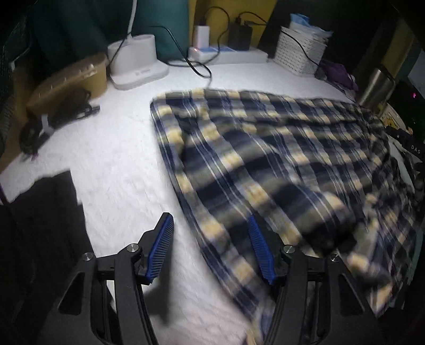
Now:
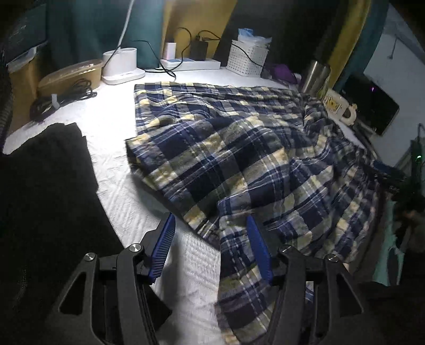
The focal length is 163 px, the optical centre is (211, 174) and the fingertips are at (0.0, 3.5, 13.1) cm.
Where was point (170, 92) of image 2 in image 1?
[207, 113]
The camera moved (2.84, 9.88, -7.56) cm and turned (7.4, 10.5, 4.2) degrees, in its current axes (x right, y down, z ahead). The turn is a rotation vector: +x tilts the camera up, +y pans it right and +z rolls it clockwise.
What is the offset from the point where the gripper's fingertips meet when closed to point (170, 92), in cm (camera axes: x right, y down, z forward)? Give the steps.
Same point in image 1: (207, 113)
Lens distortion: too large to triangulate
Estimated depth ≈ 25.0 cm
Right of the camera ≈ -7.0 cm
Down from the camera ≈ -14.3 cm
From the fingertips = (right, down, depth) − fingertips = (-7.0, -14.3, 25.0) − (0.0, 3.5, 13.1) = (-7.0, -17.8, 11.9) cm
Is that point where the fingertips would close? no
